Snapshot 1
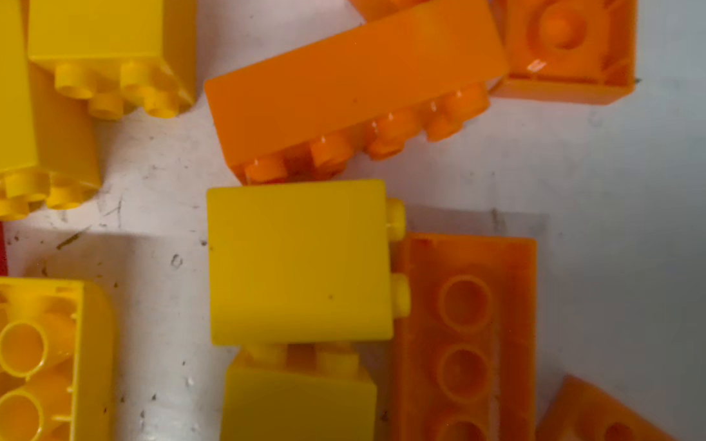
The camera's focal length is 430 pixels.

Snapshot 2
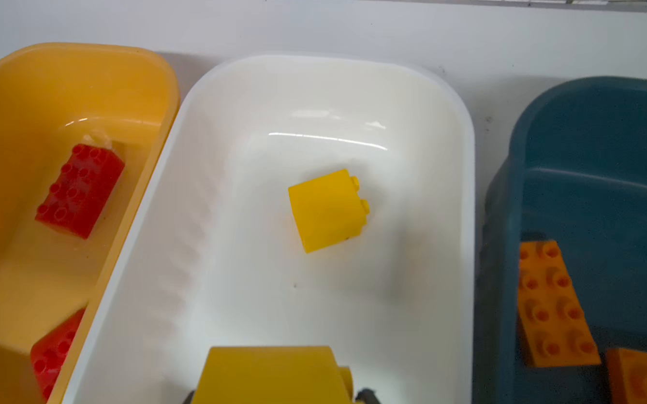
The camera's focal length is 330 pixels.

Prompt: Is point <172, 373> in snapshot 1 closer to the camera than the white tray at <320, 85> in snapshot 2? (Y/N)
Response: Y.

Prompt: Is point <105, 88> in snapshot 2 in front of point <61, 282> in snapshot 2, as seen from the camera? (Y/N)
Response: N.

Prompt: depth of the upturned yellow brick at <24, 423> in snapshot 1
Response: Approx. 3.6 inches.

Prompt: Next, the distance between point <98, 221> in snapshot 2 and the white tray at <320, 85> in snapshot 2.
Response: Approx. 7.4 inches.

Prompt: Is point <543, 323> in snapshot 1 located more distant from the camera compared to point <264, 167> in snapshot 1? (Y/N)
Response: Y.

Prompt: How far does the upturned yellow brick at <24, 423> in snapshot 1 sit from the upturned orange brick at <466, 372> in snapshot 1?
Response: Approx. 4.4 inches.

